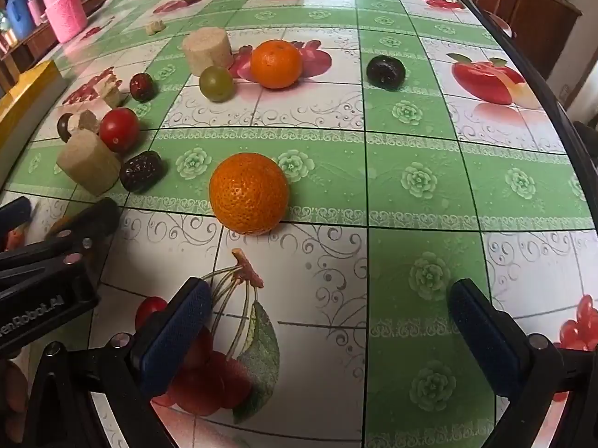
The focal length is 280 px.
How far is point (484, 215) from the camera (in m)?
0.131
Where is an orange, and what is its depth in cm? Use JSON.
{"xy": [247, 190], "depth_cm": 10.5}
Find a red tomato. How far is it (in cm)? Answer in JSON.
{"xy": [118, 128], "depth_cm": 13.8}
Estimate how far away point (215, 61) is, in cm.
18.1
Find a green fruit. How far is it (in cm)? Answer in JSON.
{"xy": [216, 82], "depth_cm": 16.1}
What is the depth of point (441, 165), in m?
0.148
